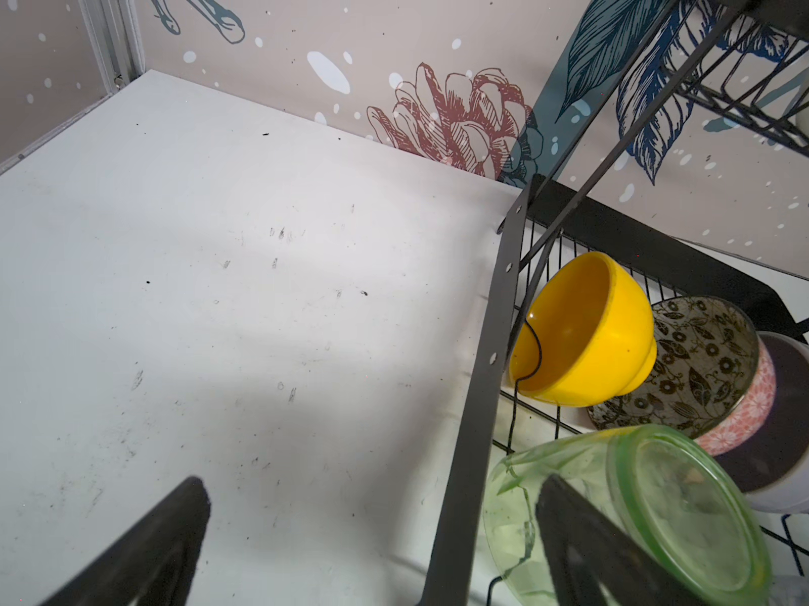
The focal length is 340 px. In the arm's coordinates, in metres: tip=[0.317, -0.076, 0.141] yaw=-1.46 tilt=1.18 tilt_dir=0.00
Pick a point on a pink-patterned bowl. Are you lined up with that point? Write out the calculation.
Pink-patterned bowl: pixel (744, 419)
Going straight down, the gripper lands at: (308, 550)
Error right in the image: about 0.241 m
Error up in the image: about 0.053 m
Image right, in the arm's axes = (cos(yaw), sin(yaw)) = (cos(-1.46), sin(-1.46)) = (0.111, -0.994)
Image up, in the arm's axes = (-sin(yaw), cos(yaw)) = (0.994, 0.111)
Move = error right * image right + error up * image up = 0.241 * (0.111, -0.994) + 0.053 * (0.994, 0.111) = (0.079, -0.234) m
Target = tip + move = (0.317, -0.076) + (0.079, -0.234) = (0.396, -0.310) m
Distance to move = sqrt(0.079^2 + (-0.234)^2) = 0.247 m
Lined up (within 0.02 m)? 0.247 >= 0.02, so no
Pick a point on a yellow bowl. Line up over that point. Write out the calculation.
Yellow bowl: pixel (620, 350)
Going straight down, the gripper lands at: (308, 550)
Error right in the image: about 0.165 m
Error up in the image: about 0.084 m
Image right, in the arm's axes = (cos(yaw), sin(yaw)) = (cos(-1.46), sin(-1.46)) = (0.111, -0.994)
Image up, in the arm's axes = (-sin(yaw), cos(yaw)) = (0.994, 0.111)
Move = error right * image right + error up * image up = 0.165 * (0.111, -0.994) + 0.084 * (0.994, 0.111) = (0.102, -0.155) m
Target = tip + move = (0.317, -0.076) + (0.102, -0.155) = (0.419, -0.231) m
Distance to move = sqrt(0.102^2 + (-0.155)^2) = 0.186 m
Already lined up (within 0.02 m)? 0.186 >= 0.02, so no
